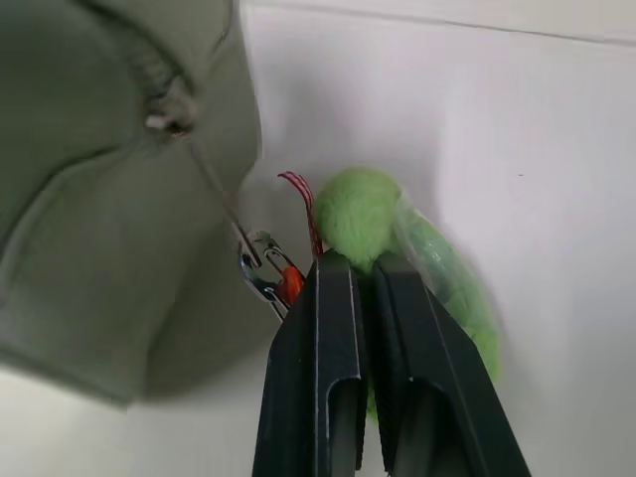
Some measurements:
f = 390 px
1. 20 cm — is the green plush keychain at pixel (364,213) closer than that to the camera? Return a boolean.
True
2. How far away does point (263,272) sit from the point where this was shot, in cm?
Approximately 9.7 cm.
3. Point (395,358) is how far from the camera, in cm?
6.1 cm or so.
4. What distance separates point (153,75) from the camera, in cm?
6.8 cm, roughly.
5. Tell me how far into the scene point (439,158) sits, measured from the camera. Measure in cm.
Roughly 14.5 cm.
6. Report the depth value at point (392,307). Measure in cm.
6.8 cm or so.
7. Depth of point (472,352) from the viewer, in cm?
Maybe 6.3 cm.
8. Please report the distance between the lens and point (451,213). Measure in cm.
13.3 cm or so.
